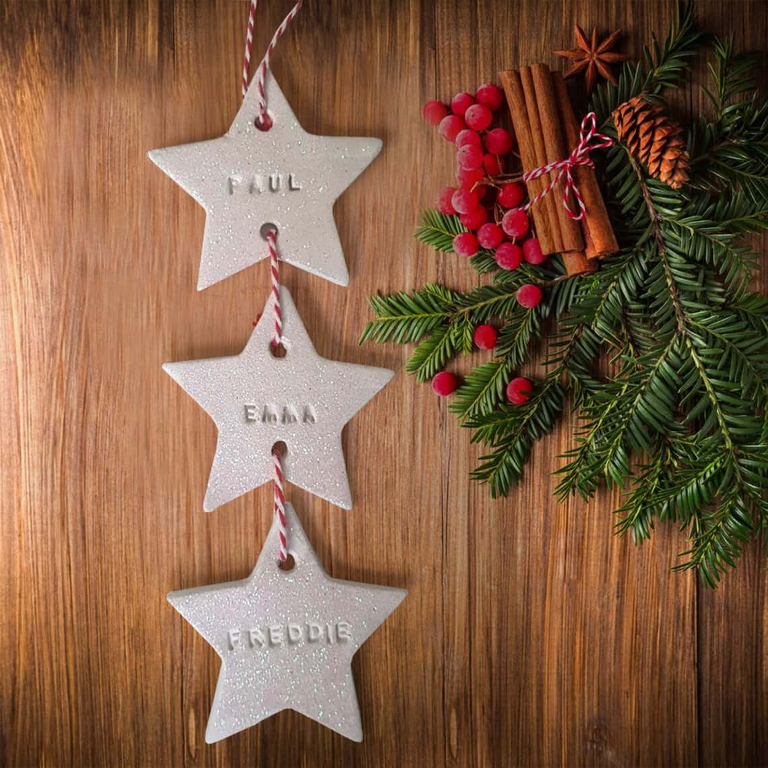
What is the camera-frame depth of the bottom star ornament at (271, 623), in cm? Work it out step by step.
Edge pixels: (289, 502), (289, 709)
Actual span across the view ≈ 6.8 cm
Span in the image = 709 - 502 = 207 px
Focal length ≈ 1110 px
Distance from the camera = focal length * actual span / span in the image = 1110 * 6.8 / 207 = 36.5 cm
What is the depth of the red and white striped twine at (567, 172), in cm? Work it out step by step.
Edge pixels: (592, 112), (522, 208)
Actual span across the view ≈ 3.7 cm
Span in the image = sqrt((592 - 522)^2 + (208 - 112)^2) = 119 px
Distance from the camera = focal length * actual span / span in the image = 1110 * 3.7 / 119 = 34.5 cm
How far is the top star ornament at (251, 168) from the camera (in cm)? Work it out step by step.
Edge pixels: (148, 152), (380, 151)
Actual span across the view ≈ 7.5 cm
Span in the image = sqrt((380 - 148)^2 + (152 - 151)^2) = 232 px
Distance from the camera = focal length * actual span / span in the image = 1110 * 7.5 / 232 = 35.9 cm
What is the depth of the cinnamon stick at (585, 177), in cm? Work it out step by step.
Edge pixels: (556, 71), (603, 258)
Actual span across the view ≈ 5.9 cm
Span in the image = sqrt((603 - 556)^2 + (258 - 71)^2) = 193 px
Distance from the camera = focal length * actual span / span in the image = 1110 * 5.9 / 193 = 33.9 cm
